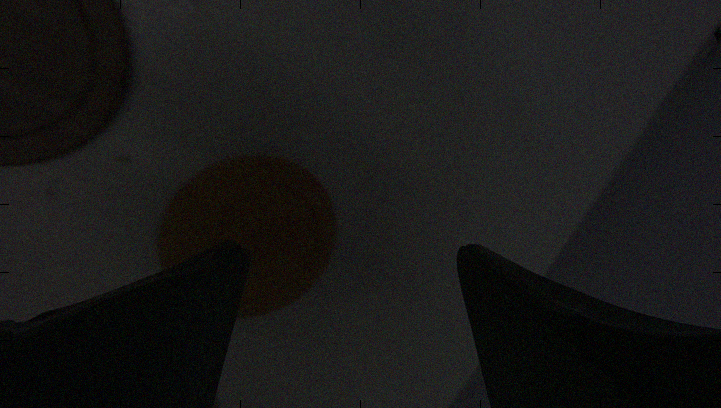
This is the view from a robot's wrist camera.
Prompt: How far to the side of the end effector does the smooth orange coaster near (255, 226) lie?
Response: left by 1.9 inches

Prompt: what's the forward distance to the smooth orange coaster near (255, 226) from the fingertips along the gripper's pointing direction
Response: 1.2 inches

